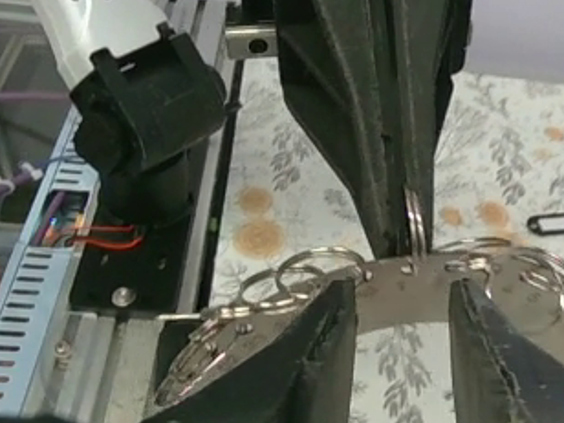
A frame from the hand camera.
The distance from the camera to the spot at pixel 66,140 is 0.626 m.
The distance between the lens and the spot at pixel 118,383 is 0.479 m.
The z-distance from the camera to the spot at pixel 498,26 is 0.767 m.
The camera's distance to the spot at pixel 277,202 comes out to 0.592 m.
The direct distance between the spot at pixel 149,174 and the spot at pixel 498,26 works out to 0.452 m.
